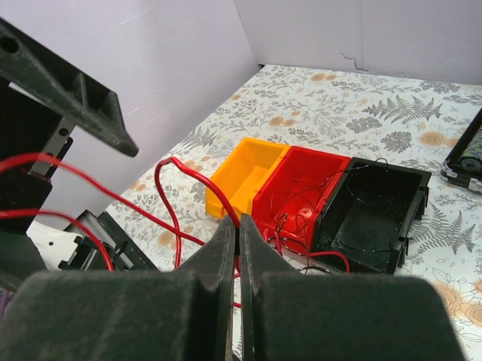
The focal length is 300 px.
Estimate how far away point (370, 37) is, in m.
0.713
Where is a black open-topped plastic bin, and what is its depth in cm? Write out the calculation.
Pixel: (365, 219)
Edges: (350, 265), (391, 165)
Apparent size = √((391 - 350)² + (265 - 165)²) = 108 px
Actual size ≈ 16.9 cm
Depth = focal length · actual size / apparent size = 300 · 16.9 / 108 = 46.9 cm
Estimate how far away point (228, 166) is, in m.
0.618
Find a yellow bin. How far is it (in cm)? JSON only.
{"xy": [248, 167], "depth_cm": 66.7}
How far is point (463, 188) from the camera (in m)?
0.475
